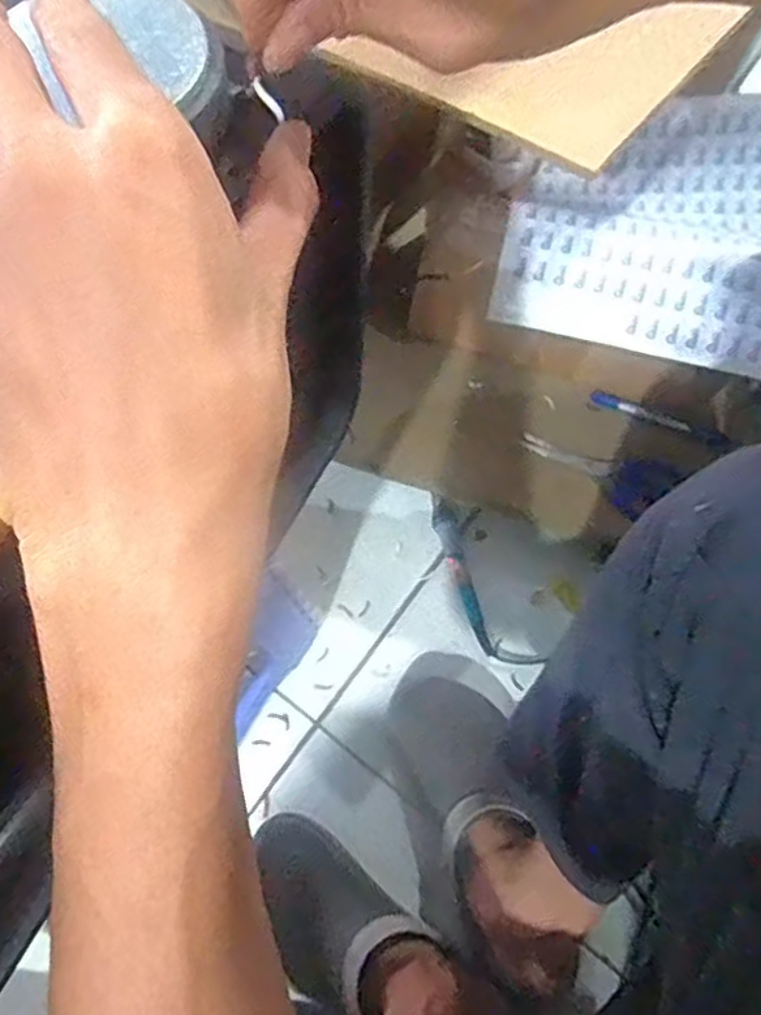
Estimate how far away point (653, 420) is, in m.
0.754
